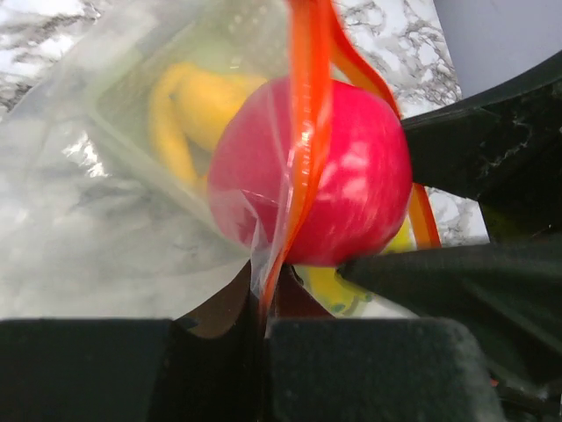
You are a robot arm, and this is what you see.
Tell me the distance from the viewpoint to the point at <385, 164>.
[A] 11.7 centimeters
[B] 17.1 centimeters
[A]
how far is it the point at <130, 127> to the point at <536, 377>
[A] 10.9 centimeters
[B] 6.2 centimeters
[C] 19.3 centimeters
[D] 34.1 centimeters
[D]
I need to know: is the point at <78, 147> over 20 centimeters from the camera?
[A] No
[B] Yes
[B]
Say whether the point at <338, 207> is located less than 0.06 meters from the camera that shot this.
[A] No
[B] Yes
[A]
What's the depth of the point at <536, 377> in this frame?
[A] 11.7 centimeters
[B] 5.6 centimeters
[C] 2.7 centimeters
[A]
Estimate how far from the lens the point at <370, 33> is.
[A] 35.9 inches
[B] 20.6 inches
[B]
